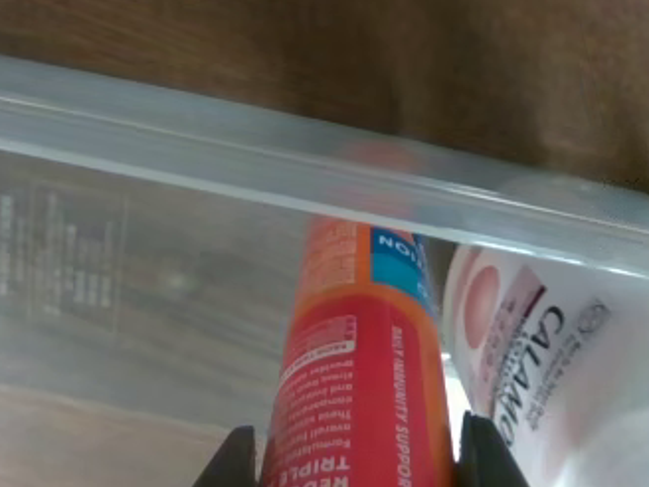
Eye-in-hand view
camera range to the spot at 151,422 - 23 centimetres
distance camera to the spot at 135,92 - 18 centimetres
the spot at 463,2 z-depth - 18 centimetres
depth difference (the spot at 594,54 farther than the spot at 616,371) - 7 centimetres
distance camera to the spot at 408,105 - 18 centimetres
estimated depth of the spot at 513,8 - 18 centimetres
